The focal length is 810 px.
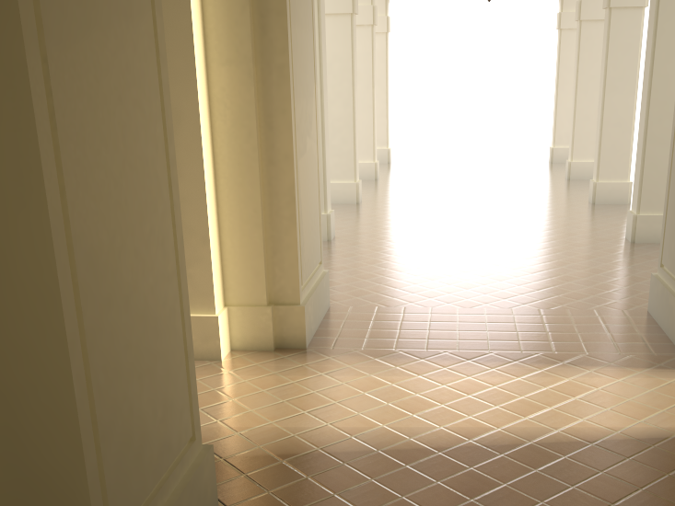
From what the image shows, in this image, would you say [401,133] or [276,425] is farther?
[401,133]

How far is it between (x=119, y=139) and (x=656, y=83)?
9.96 meters

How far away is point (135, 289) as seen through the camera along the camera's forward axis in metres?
3.75

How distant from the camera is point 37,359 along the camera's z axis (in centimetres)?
312

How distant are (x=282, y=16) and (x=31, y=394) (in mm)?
4791

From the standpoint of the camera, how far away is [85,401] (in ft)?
10.5

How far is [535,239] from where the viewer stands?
12.6 meters

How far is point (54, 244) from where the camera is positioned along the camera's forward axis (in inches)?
119

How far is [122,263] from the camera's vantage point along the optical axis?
362 centimetres

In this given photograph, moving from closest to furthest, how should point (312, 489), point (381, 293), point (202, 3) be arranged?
point (312, 489)
point (202, 3)
point (381, 293)

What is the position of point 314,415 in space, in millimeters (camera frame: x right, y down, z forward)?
(-179, 1250, 6125)

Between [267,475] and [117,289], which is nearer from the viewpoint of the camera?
[117,289]

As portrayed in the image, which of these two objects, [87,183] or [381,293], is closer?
[87,183]

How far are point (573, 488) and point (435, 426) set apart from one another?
49.6 inches

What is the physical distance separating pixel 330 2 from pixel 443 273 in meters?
7.39

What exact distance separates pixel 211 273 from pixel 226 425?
1742mm

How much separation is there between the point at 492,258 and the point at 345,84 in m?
6.18

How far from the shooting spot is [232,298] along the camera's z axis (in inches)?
301

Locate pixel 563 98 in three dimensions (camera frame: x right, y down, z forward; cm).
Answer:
(630, -427, 2293)

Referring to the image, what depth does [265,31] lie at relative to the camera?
23.6 ft

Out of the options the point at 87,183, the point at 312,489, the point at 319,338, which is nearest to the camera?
the point at 87,183

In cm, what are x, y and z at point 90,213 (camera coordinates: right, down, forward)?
(-99, -15, 332)

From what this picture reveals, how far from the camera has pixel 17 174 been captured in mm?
2969
